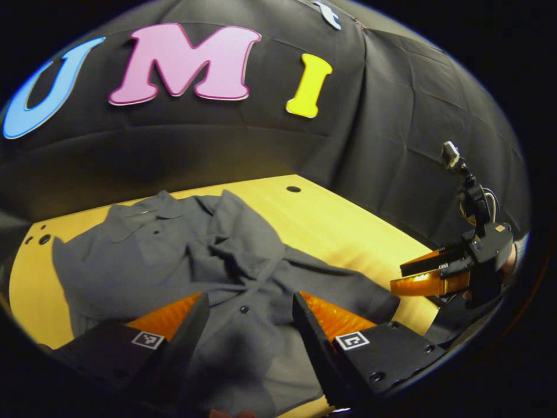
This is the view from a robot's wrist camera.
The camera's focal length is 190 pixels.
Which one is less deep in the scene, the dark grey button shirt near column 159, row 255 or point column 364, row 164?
The dark grey button shirt near column 159, row 255.
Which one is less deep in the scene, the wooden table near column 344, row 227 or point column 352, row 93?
The wooden table near column 344, row 227.
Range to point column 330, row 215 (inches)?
20 inches.
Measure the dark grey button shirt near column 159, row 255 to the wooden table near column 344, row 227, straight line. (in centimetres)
42 centimetres.
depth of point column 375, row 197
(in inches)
30 inches.
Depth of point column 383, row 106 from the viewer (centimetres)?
54 centimetres.
